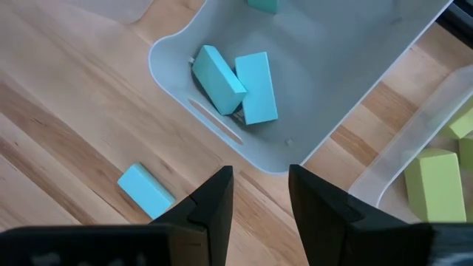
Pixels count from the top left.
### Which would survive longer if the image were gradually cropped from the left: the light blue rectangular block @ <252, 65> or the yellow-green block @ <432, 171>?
the yellow-green block

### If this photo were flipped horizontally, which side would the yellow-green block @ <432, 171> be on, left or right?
left

